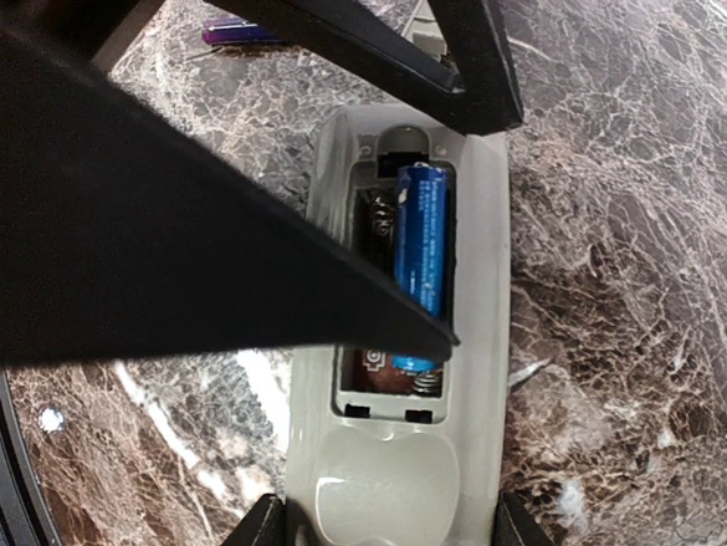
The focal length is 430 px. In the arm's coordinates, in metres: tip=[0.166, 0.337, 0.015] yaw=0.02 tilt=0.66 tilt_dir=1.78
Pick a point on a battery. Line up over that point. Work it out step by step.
Battery: at (420, 189)
Spot straight below the gripper: (387, 515)
Offset right in the image ~ 0.010 m
Offset up in the image ~ 0.072 m
Image right, in the arm's axes = (cos(yaw), sin(yaw)) = (cos(0.02), sin(0.02)) = (1.000, 0.020)
Image up, in the arm's axes = (-sin(yaw), cos(yaw)) = (-0.020, 1.000)
Move = offset right * image right + offset up * image up = 0.010 * (1.000, 0.020) + 0.072 * (-0.020, 1.000) = (0.009, 0.072) m
New position = tip + move = (0.166, 0.337) + (0.009, 0.072) = (0.175, 0.409) m
Distance to move = sqrt(0.009**2 + 0.072**2) = 0.073 m
Already lined up (within 0.02 m)? 0.073 >= 0.02, so no
